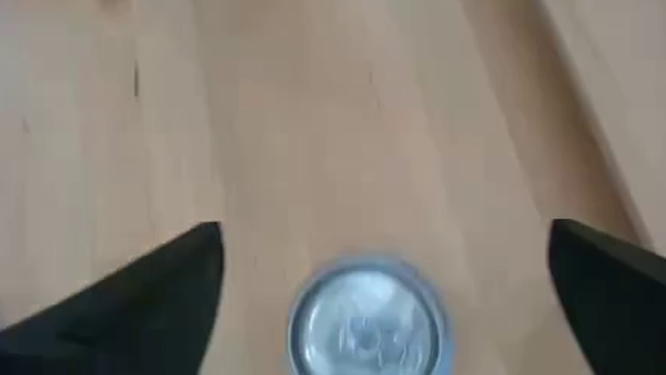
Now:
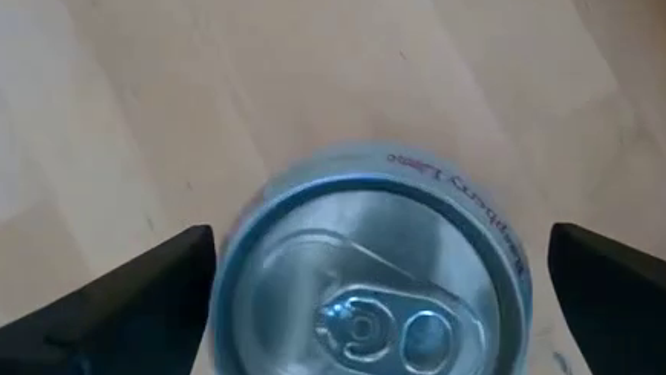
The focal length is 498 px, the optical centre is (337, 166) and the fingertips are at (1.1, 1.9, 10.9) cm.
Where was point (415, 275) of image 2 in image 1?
[394, 321]
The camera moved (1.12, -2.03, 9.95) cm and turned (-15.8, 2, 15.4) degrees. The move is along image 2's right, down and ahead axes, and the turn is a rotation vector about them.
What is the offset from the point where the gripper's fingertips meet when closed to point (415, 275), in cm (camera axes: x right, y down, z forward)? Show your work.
In image 1: (394, 321)
Lens distortion: small
With the camera's turn undone = (394, 321) rotated by (15.8, -2, -15.4) degrees = (394, 163)
Parallax in y = 163 - 275 = -112 px
Pixels from centre = 163 - 166 = -3 px
Depth = (focal length × move down - pixels from centre × move ahead) / parallax = (498 × (-2.03) - (-3) × 9.95) / (-112) = (-1010.94 - (-29.85)) / (-112) = -981.09 / (-112) = 8.8 cm
Right of the camera = (x - centre x) × depth / focal length = (415 - 337) × 8.8 / 498 = 1.4 cm
Down from the camera = (y - centre y) × depth / focal length = (275 - 166) × 8.8 / 498 = 1.9 cm
From the fingertips = (right, down, depth) - fingertips = (1.4, 1.9, 8.8) - (1.1, 1.9, 10.9) = (0.3, 0.0, -2.1) cm
Between the fingers? yes
